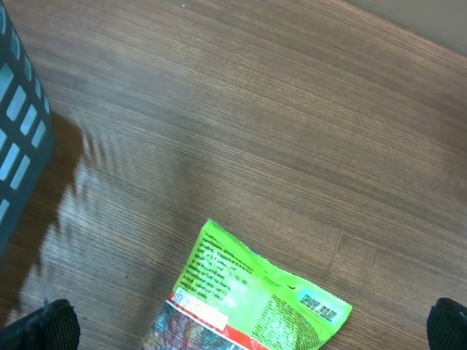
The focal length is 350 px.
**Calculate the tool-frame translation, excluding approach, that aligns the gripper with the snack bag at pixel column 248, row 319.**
left 0.004 meters, then down 0.132 meters

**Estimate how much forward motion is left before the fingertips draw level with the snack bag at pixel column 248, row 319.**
0.130 meters

